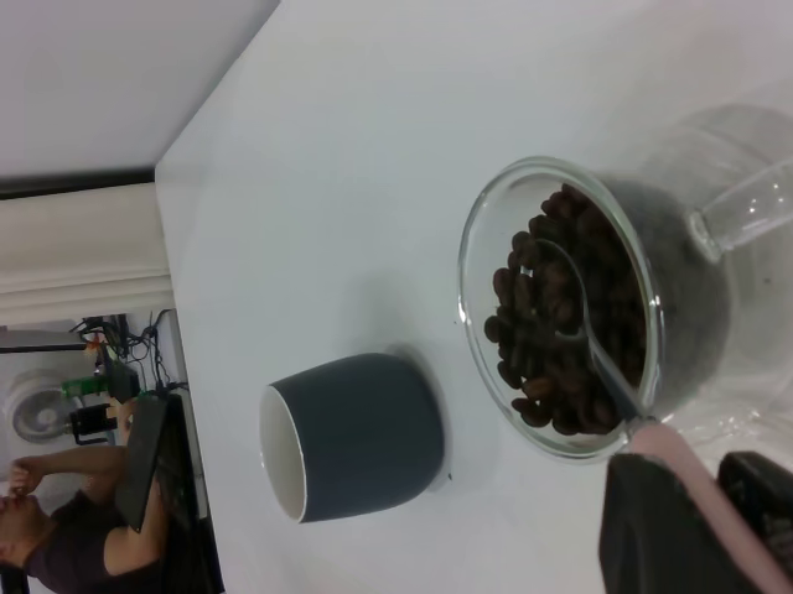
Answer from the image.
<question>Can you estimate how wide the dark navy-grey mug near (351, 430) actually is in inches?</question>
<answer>4.3</answer>
